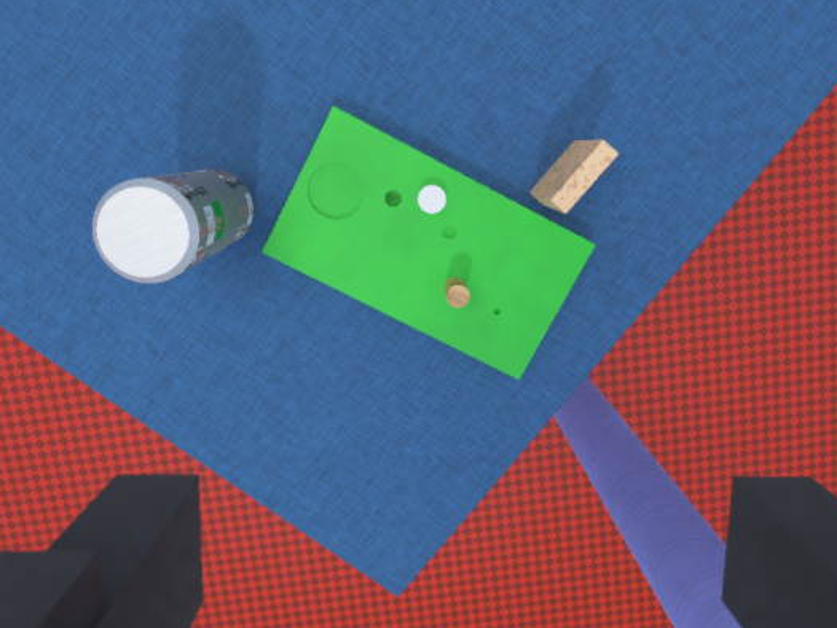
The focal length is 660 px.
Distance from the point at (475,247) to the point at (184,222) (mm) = 201mm
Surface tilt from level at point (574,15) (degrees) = 0°
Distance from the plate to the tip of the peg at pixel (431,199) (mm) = 8mm
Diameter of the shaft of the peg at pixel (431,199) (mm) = 19mm
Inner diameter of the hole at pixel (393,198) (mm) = 11mm
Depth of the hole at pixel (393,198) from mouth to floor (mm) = 10mm
